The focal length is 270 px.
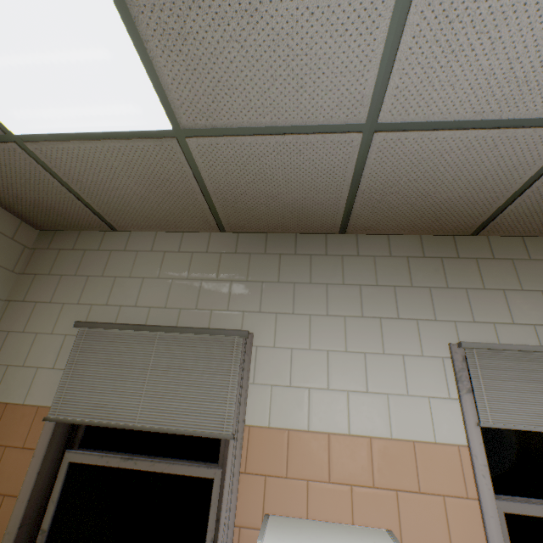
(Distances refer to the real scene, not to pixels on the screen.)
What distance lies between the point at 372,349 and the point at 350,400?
36cm

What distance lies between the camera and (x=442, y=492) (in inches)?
59.8

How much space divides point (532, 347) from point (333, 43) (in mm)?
2034

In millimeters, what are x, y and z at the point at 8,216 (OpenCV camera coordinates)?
(-2231, -463, 2299)

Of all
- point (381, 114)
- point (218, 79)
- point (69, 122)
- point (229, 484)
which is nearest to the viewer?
point (218, 79)

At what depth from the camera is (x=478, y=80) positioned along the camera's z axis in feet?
3.69

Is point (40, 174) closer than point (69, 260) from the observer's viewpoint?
Yes

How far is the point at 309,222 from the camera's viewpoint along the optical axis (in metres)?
2.13

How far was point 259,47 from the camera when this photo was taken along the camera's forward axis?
42.4 inches

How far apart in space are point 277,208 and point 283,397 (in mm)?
1312

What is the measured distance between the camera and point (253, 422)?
1749mm

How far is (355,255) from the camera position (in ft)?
7.13

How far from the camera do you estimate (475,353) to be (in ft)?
5.67

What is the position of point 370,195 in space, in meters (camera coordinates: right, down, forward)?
(0.65, -0.50, 1.80)

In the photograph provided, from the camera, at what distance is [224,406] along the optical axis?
68.2 inches

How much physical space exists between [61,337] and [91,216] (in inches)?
39.0

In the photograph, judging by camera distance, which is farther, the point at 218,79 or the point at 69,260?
the point at 69,260

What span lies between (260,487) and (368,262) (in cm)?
167

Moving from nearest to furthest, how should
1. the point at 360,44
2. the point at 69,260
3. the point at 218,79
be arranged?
the point at 360,44 < the point at 218,79 < the point at 69,260

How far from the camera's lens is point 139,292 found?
221 centimetres

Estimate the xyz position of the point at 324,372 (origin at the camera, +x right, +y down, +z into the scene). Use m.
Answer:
(0.36, 0.68, 1.83)

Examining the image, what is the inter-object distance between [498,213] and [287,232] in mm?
1499

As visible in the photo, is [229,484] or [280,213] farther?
[280,213]
